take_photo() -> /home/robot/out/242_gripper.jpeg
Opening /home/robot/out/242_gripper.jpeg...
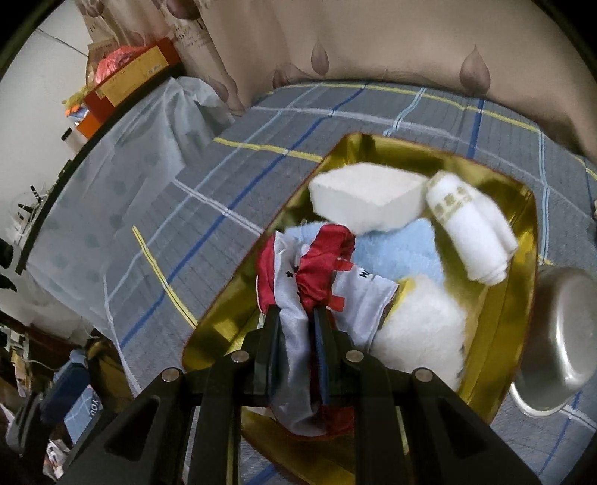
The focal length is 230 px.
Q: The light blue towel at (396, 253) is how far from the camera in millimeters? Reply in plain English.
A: The camera is 133 millimeters from the light blue towel at (396, 253).
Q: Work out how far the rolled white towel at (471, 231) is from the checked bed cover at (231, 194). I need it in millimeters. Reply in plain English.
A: The distance is about 249 millimeters.
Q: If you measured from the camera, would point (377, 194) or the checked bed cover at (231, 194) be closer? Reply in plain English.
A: Point (377, 194) is closer.
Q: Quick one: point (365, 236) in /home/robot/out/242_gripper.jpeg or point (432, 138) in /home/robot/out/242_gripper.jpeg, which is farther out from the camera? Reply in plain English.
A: Point (432, 138) in /home/robot/out/242_gripper.jpeg lies farther out.
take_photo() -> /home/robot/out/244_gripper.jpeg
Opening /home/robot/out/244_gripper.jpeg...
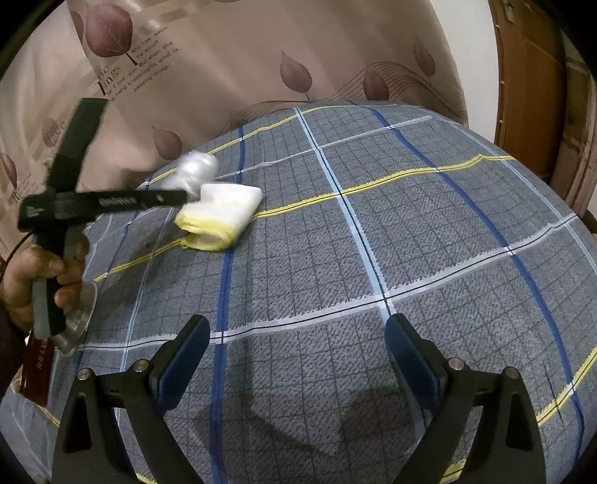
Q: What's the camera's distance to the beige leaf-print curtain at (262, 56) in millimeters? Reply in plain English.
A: 300 millimeters from the camera.
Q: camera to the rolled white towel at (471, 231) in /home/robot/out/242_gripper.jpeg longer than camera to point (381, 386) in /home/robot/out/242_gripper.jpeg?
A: Yes.
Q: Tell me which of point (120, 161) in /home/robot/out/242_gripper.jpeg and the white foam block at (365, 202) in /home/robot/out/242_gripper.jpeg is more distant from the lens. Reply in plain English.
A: Point (120, 161) in /home/robot/out/242_gripper.jpeg is farther.
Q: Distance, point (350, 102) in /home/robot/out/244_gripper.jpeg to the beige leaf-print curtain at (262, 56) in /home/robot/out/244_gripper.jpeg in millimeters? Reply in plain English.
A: The distance is about 183 millimeters.
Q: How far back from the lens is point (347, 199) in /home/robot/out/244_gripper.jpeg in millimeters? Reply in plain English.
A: 192 millimeters from the camera.
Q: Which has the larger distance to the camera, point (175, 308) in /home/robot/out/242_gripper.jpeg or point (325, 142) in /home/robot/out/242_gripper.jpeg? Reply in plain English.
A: That would be point (325, 142) in /home/robot/out/242_gripper.jpeg.
